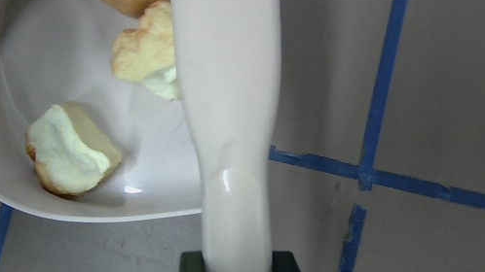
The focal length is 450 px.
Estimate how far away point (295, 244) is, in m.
0.309
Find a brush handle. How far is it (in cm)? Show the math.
Location: (225, 78)
Edge pixels: (187, 119), (275, 114)
Span in the image = sqrt((275 - 187)**2 + (119 - 114)**2) = 88 px
Actual span ~ 3.2 cm
Depth = focal length * actual span / span in the image = 450 * 3.2 / 88 = 16.4 cm
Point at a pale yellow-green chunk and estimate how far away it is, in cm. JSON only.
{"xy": [144, 58], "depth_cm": 29.4}
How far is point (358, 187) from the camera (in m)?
0.310
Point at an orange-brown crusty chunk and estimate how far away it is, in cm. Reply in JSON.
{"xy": [73, 149], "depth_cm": 29.9}
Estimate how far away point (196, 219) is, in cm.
31.6
